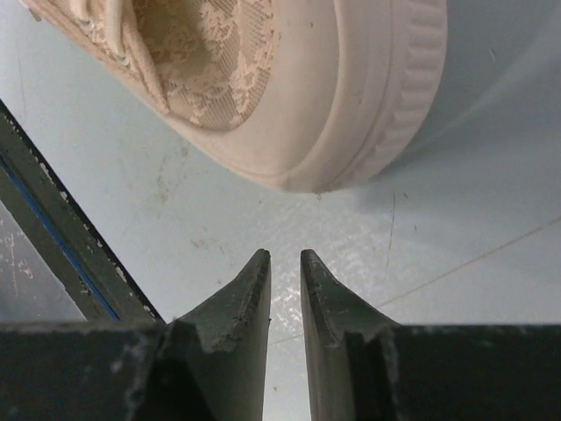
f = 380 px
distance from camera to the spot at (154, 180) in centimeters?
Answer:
~22.6 cm
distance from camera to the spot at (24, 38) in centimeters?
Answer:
~24.6 cm
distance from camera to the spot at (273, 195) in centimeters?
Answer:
~17.7 cm
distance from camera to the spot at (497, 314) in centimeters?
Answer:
~13.7 cm
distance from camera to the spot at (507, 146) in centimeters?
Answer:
~11.4 cm
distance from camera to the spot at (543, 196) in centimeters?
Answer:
~11.4 cm
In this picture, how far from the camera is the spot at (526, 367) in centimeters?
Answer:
~3.1 cm
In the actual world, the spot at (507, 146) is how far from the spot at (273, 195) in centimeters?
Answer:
~9.8 cm
